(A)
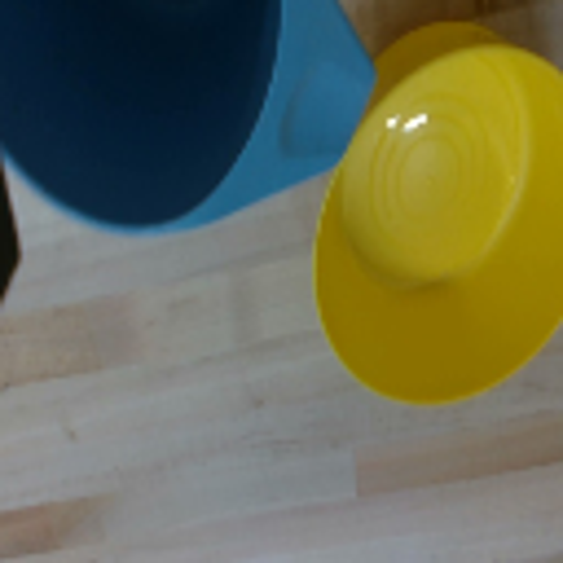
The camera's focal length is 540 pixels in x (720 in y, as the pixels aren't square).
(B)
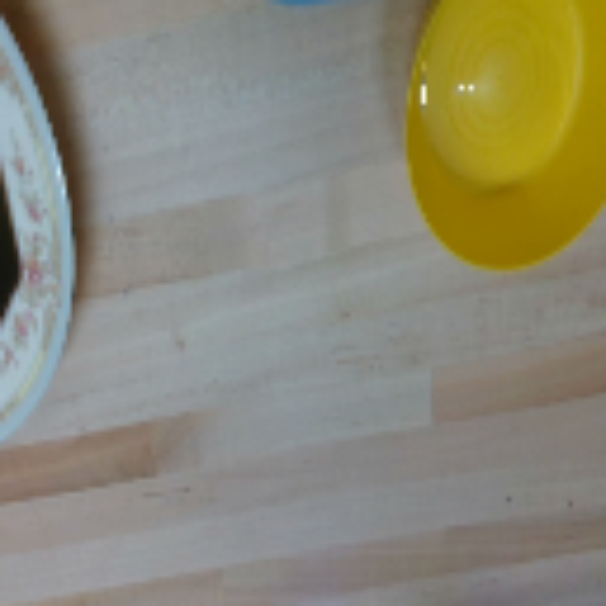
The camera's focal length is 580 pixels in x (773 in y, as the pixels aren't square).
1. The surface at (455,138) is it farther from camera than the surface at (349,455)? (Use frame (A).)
no
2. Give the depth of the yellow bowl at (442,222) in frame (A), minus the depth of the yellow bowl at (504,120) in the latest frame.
-7 cm
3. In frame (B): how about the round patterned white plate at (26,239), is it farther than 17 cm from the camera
yes
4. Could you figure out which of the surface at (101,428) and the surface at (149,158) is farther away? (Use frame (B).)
the surface at (101,428)
